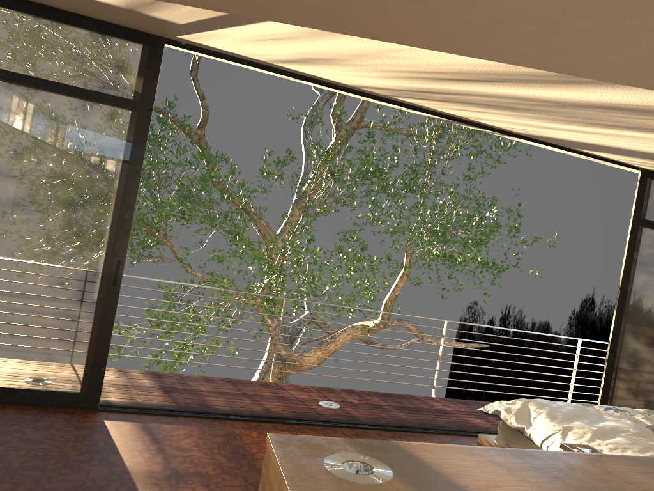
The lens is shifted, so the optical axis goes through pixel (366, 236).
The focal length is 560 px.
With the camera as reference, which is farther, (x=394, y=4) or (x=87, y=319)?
(x=87, y=319)

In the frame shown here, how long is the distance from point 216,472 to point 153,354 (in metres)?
5.03

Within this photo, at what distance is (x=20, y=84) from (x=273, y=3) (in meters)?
2.23

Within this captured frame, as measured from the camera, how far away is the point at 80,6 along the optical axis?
3205 millimetres

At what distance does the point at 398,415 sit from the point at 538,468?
141 inches

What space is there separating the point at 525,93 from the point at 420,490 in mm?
2007

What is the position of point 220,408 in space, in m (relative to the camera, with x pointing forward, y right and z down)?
(4.15, -1.07, 1.26)

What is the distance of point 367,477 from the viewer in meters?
1.08

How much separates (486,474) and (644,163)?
400 centimetres

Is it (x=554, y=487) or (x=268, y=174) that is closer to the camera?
(x=554, y=487)

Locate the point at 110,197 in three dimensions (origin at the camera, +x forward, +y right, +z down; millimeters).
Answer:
(3670, -1667, -254)

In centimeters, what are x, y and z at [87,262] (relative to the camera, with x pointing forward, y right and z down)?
(365, -180, 16)

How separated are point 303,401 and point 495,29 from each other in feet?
12.0

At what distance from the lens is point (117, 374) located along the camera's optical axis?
14.7 feet

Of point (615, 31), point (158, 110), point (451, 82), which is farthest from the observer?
point (158, 110)

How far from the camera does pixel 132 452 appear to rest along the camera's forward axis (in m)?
3.19

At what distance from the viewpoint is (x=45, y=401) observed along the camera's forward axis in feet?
11.8

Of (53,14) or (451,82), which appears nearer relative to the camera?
(451,82)

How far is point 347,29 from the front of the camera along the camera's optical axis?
2.17m

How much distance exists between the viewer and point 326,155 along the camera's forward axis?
8.07m

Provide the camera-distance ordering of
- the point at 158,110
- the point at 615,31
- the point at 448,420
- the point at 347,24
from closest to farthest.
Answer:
the point at 615,31, the point at 347,24, the point at 448,420, the point at 158,110

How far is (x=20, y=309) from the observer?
354 centimetres

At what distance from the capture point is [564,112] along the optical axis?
2.87m
